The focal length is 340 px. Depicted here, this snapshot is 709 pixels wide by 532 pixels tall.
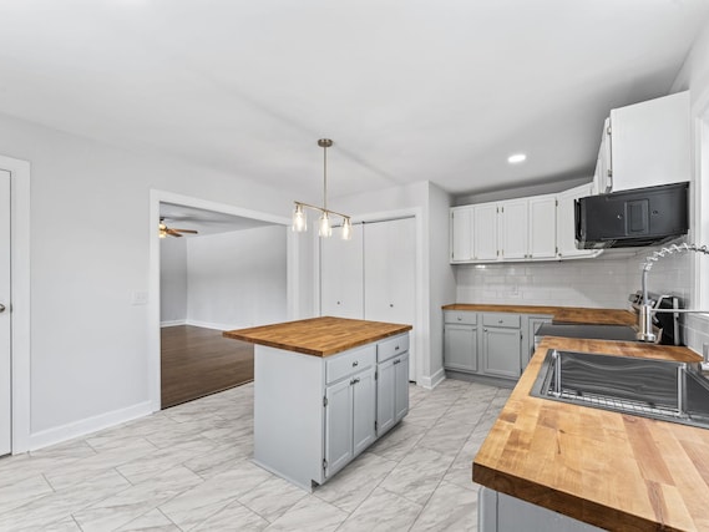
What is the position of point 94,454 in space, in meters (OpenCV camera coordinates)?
(-1.89, 1.36, 2.42)

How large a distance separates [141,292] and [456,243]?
368 centimetres

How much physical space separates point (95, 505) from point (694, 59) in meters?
3.94

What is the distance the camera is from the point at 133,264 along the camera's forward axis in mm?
3052

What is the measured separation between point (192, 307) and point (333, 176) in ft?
21.9

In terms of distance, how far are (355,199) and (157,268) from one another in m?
2.57

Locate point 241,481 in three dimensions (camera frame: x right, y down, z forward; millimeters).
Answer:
(-721, 1365, 2142)

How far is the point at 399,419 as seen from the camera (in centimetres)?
287

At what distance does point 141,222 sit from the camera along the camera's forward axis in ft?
10.2

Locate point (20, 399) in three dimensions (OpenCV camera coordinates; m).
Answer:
(-2.41, 0.96, 2.39)

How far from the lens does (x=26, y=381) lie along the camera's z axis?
2.42m

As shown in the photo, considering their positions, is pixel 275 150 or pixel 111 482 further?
pixel 275 150

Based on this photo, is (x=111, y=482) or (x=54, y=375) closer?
(x=111, y=482)

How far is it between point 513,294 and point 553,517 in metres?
4.12

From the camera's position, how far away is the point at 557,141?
2958 mm

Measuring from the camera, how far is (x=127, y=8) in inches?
57.5

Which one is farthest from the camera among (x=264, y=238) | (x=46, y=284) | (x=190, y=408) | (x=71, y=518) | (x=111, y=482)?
(x=264, y=238)

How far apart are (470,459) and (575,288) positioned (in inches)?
105

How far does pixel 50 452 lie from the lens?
2.42m

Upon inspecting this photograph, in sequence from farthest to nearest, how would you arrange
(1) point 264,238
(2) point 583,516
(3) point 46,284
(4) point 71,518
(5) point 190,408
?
(1) point 264,238 → (5) point 190,408 → (3) point 46,284 → (4) point 71,518 → (2) point 583,516

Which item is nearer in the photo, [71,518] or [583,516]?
[583,516]

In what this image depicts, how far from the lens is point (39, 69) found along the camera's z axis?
6.12 feet

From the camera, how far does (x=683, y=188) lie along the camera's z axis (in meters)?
1.79
